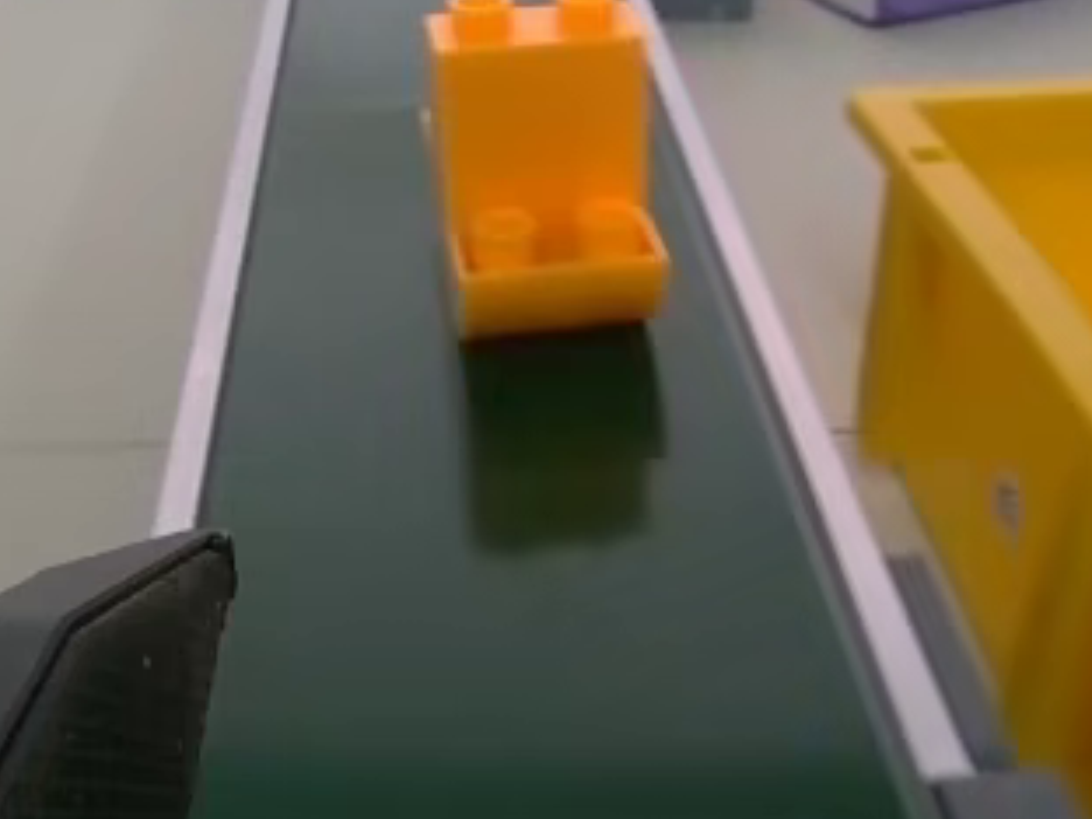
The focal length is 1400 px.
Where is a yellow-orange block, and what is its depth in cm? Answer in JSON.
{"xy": [537, 82], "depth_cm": 19.5}
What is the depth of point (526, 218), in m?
0.205
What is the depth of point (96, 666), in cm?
7.7
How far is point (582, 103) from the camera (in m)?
0.198
